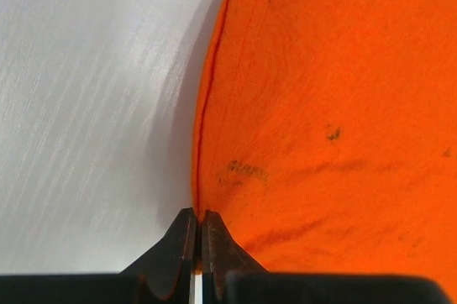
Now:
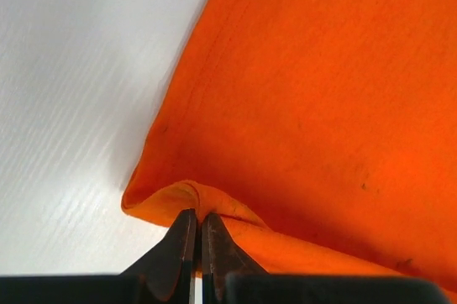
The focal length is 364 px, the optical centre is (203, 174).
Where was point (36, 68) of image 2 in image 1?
out of view
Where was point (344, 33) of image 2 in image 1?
out of view
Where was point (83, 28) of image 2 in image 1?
out of view
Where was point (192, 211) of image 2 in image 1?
on the gripper
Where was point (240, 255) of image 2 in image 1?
on the gripper
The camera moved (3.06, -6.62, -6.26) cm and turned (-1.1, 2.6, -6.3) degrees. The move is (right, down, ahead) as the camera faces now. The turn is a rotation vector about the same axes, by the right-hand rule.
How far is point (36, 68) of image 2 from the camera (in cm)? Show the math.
Same point in image 1: out of view, so can't triangulate
Depth ≈ 16.7 cm
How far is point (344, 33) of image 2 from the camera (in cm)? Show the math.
Same point in image 1: out of view, so can't triangulate
Depth ≈ 20.3 cm
